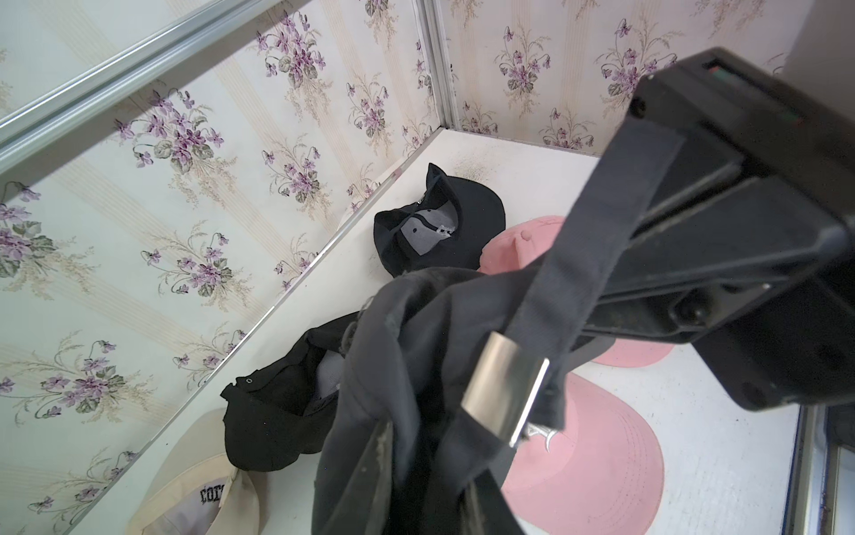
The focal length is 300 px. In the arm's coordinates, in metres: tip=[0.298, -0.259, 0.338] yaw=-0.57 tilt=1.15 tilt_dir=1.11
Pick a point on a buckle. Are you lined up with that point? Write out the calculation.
Buckle: pixel (504, 388)
Going straight down, the gripper lands at: (422, 433)
Offset right in the image ~ 0.028 m
Offset up in the image ~ 0.003 m
Image right, in the arm's axes = (cos(yaw), sin(yaw)) = (cos(-0.57), sin(-0.57)) = (0.842, -0.540)
Image up, in the arm's axes = (-sin(yaw), cos(yaw)) = (0.540, 0.842)
Move = offset right * image right + offset up * image up = 0.028 * (0.842, -0.540) + 0.003 * (0.540, 0.842) = (0.025, -0.013) m
Goal = tip + move = (0.298, -0.259) + (0.025, -0.013) = (0.323, -0.272) m
Length of the move = sqrt(0.025**2 + (-0.013)**2) = 0.028 m
Lined up (within 0.02 m)? 0.028 >= 0.02, so no
